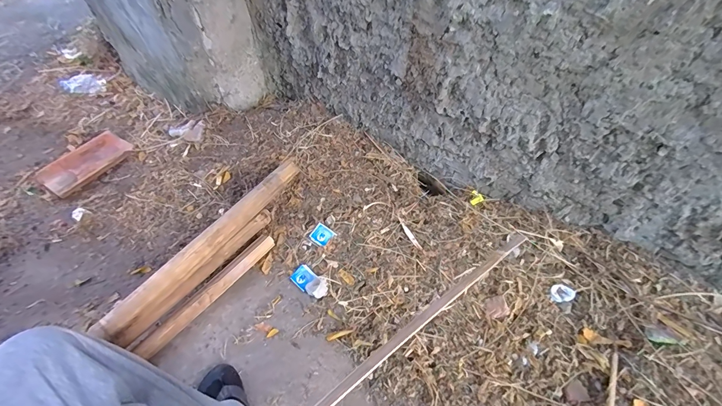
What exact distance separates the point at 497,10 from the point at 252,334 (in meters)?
0.959

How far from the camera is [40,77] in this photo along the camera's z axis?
5.096 feet

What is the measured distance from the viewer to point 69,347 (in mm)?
413

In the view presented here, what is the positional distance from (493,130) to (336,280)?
0.603 meters

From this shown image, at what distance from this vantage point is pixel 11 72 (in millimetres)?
1558

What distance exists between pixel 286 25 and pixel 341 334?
0.983 meters

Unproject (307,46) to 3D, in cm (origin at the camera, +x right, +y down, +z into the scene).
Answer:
(-18.0, -52.8, 112.5)

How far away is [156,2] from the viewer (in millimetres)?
1011

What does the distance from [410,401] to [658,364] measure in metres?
0.555

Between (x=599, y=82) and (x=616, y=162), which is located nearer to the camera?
(x=599, y=82)

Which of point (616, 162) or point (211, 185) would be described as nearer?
point (616, 162)

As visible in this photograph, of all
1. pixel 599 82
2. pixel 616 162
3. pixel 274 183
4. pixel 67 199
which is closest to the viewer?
pixel 599 82

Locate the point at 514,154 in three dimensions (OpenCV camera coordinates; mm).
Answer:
(427, -134, 931)

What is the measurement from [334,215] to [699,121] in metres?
0.866

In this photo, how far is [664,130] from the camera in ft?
2.299

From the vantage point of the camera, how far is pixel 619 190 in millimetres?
830

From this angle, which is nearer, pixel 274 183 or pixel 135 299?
pixel 135 299

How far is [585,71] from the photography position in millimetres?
723

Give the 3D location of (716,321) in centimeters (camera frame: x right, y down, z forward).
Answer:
(83.6, 28.0, 78.6)

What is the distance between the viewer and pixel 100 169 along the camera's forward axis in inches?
47.37

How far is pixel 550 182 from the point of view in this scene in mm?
919

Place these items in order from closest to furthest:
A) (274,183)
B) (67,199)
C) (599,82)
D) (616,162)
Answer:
(599,82)
(616,162)
(274,183)
(67,199)

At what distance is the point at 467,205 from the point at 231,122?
890mm
